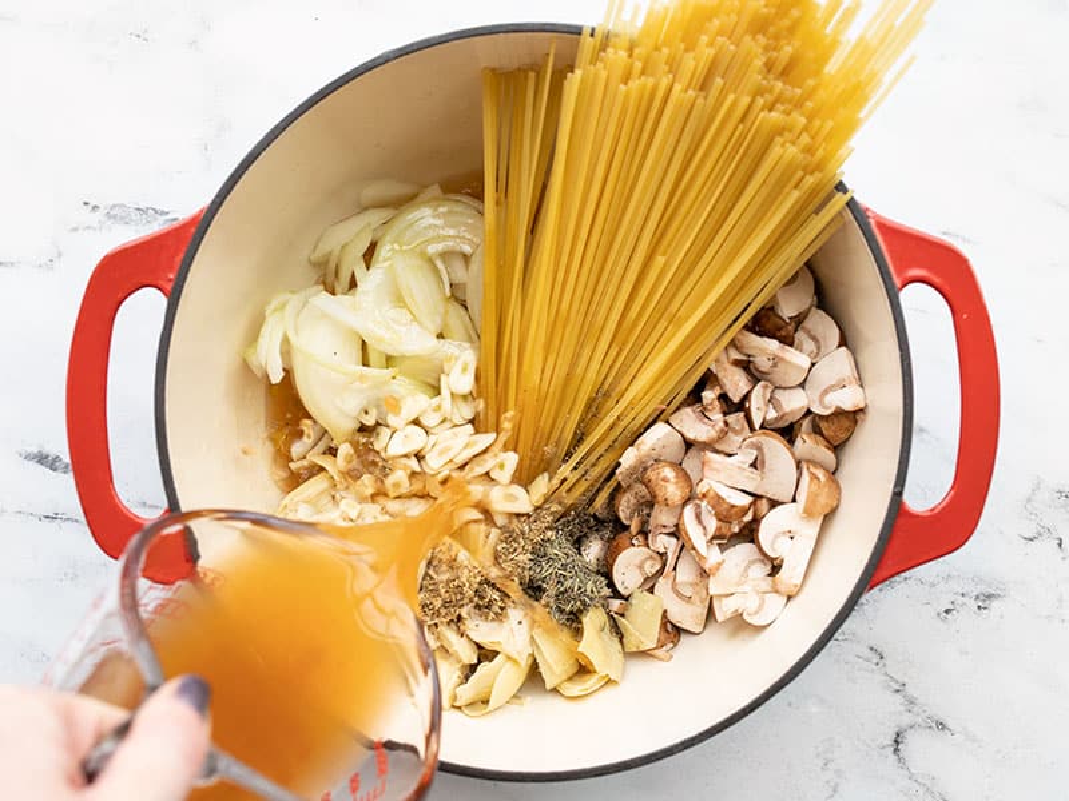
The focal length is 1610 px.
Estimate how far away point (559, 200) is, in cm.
59.5
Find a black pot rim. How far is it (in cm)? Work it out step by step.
Location: (898, 333)
Edge pixels: (241, 162), (839, 621)
Span in pixels = √((839 − 241)² + (621 − 162)²) = 754 px
Physical span ≈ 27.0 cm
Depth = focal length × physical span / span in pixels = 1610 × 27.0 / 754 = 57.7 cm
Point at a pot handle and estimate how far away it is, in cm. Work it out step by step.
Location: (976, 399)
Edge pixels: (946, 242), (946, 554)
Span in pixels = 554 − 242 = 312 px
Physical span ≈ 11.1 cm
Depth = focal length × physical span / span in pixels = 1610 × 11.1 / 312 = 57.3 cm
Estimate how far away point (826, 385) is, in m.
0.610
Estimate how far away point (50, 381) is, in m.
0.679
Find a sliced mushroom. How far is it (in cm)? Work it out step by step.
Location: (773, 359)
Edge pixels: (735, 338), (805, 378)
Span in pixels = √((805 − 735)² + (378 − 338)²) = 81 px
Physical span ≈ 3.1 cm
Depth = focal length × physical span / span in pixels = 1610 × 3.1 / 81 = 61.6 cm
